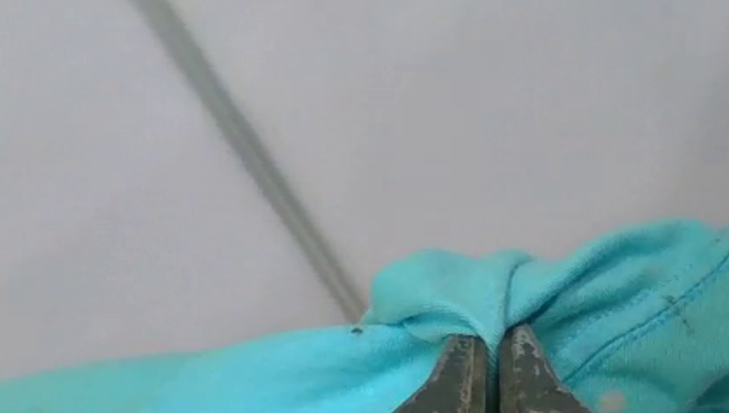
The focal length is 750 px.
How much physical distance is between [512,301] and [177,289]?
0.982m

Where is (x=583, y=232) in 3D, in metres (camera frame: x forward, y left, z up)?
(0.904, -0.275, -0.032)

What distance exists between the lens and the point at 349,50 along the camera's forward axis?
0.969 meters

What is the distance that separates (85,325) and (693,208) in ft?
2.457

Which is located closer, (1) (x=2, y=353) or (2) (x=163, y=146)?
(1) (x=2, y=353)

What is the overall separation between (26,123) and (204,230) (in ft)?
0.859

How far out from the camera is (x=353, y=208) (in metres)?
1.130

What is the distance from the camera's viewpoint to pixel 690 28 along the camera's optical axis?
0.703 metres

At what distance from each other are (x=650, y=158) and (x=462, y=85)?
241 millimetres

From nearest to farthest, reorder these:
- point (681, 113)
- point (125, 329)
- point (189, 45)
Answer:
point (681, 113) → point (125, 329) → point (189, 45)

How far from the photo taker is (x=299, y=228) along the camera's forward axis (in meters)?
1.210

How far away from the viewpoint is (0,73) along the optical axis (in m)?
0.972

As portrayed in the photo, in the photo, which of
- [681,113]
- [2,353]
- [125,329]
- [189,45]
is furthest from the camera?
[189,45]

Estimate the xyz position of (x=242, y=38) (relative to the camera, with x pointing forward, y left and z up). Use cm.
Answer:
(107.1, 15.9, 22.7)

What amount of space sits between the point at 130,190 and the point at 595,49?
0.632 metres

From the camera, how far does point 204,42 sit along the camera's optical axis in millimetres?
1119

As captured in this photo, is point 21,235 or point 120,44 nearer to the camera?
point 21,235

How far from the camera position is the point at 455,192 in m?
0.994

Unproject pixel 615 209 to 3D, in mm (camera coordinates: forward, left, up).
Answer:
(857, -301, -3)

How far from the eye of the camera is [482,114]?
35.47 inches

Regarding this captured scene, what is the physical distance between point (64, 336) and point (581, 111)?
671 millimetres

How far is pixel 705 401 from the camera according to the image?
0.138 meters
